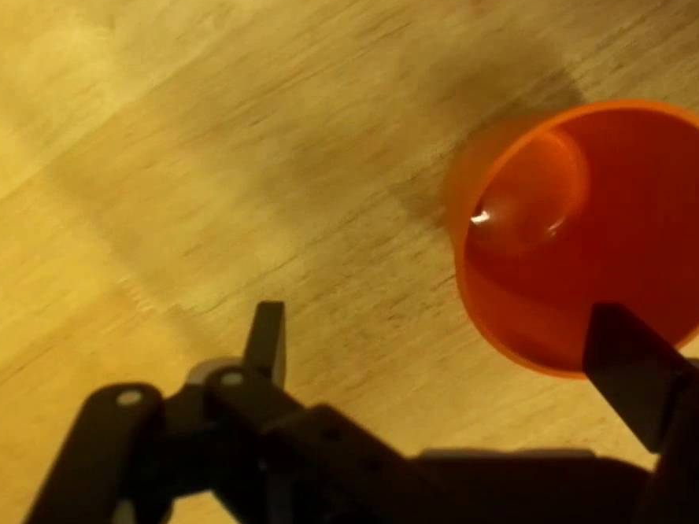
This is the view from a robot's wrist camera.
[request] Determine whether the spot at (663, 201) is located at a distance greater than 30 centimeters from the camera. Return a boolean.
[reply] False
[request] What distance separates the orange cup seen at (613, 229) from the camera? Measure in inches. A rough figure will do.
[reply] 8 inches
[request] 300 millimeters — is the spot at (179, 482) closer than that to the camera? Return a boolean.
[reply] True
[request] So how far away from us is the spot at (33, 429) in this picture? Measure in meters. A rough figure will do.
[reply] 0.27 meters
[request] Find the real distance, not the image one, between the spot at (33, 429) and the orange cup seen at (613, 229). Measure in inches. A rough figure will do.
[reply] 10 inches
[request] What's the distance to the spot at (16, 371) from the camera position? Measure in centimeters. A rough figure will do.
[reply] 26 centimeters
